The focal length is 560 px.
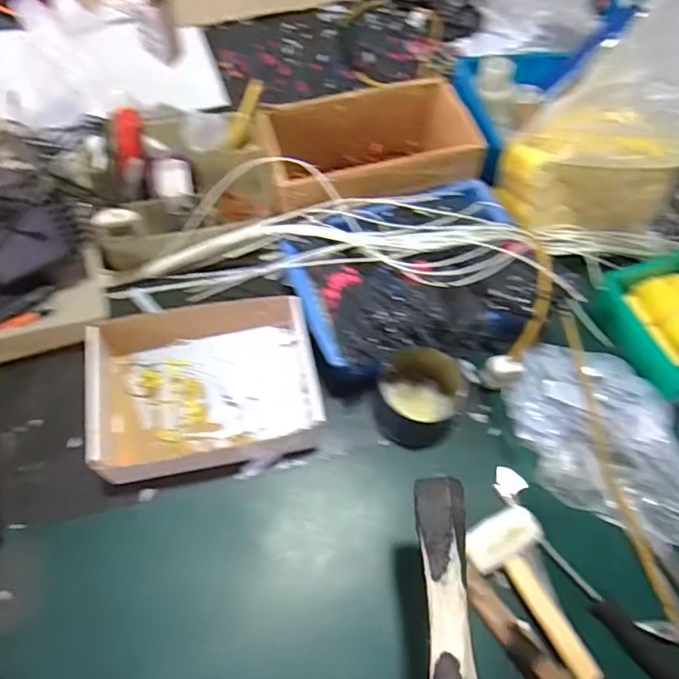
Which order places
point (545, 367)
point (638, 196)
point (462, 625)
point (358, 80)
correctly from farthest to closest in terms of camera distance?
point (358, 80) > point (638, 196) > point (545, 367) > point (462, 625)

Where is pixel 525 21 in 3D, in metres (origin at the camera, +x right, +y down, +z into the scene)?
(0.352, -0.601, 1.063)

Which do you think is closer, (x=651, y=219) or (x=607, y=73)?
(x=607, y=73)

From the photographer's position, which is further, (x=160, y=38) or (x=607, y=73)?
(x=160, y=38)

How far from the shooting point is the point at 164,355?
0.708m

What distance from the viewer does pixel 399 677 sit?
56.1 cm

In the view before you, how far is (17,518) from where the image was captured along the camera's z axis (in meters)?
0.614

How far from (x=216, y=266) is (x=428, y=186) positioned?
0.317 m

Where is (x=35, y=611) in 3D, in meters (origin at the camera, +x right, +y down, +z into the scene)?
(-0.312, 0.279, 0.577)

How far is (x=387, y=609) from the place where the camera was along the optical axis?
0.589 metres

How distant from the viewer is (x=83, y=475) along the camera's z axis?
640 millimetres

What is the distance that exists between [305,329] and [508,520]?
1.031ft

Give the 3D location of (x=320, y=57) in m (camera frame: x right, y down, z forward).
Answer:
(-0.035, -0.528, 1.051)

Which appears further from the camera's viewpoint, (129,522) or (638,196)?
(638,196)

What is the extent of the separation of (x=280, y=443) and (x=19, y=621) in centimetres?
32.1

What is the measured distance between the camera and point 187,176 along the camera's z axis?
734mm

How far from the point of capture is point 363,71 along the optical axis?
1038 mm

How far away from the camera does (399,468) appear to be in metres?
0.671

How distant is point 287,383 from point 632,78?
0.534 meters

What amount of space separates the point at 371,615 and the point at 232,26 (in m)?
1.033

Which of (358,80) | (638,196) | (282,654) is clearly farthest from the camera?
(358,80)

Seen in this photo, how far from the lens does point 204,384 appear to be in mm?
697

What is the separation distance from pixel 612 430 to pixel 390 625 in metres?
0.332
